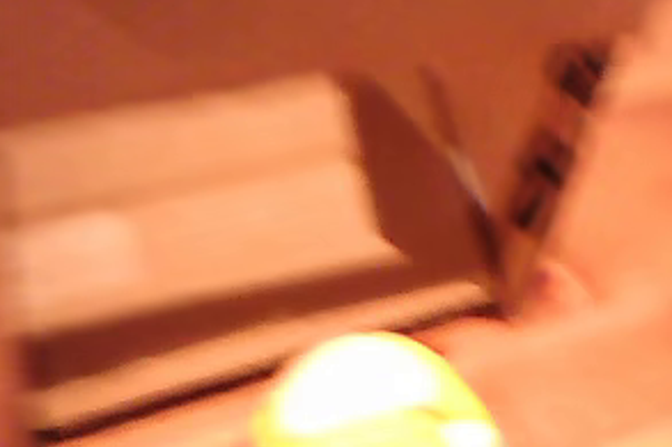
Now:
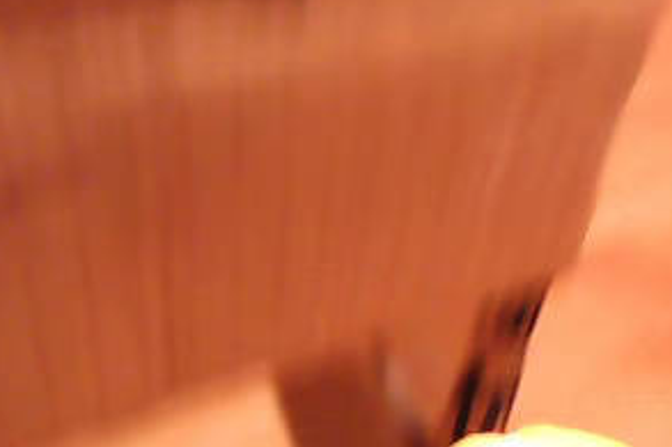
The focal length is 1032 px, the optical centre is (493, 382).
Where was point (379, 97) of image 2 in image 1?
out of view
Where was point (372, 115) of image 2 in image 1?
out of view
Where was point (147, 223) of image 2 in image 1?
out of view
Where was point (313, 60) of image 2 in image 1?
out of view
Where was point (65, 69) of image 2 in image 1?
out of view
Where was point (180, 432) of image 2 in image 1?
[267, 178]
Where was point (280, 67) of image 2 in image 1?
out of view
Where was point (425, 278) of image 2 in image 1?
out of view
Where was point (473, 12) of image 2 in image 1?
out of view
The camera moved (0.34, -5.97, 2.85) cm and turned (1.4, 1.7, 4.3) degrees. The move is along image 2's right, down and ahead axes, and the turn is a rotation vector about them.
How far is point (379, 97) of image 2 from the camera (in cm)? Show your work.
Match in image 1: out of view, so can't triangulate
Depth ≈ 15.5 cm
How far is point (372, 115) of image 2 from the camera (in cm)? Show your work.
Match in image 1: out of view, so can't triangulate
Depth ≈ 15.7 cm
